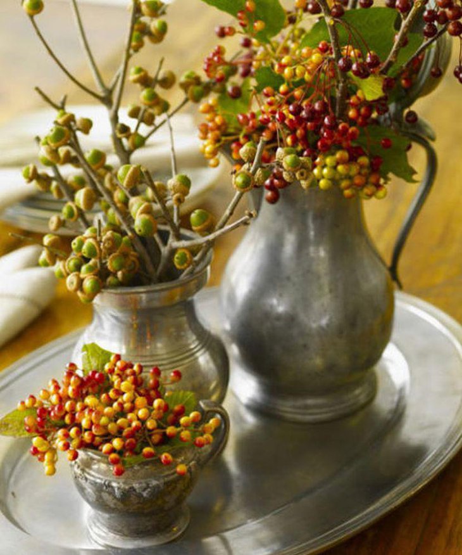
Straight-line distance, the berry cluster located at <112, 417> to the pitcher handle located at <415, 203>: 32.5 centimeters.
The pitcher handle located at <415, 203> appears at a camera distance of 112.2 centimeters.
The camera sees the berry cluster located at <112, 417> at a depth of 91.7 centimeters.
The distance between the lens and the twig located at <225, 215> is 94.4 centimeters.
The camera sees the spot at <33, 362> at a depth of 116.1 centimeters.
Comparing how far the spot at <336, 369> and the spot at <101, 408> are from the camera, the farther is the spot at <336, 369>.
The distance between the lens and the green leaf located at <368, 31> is 95.3 centimeters.
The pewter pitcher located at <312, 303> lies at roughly 104.3 centimeters from the camera.
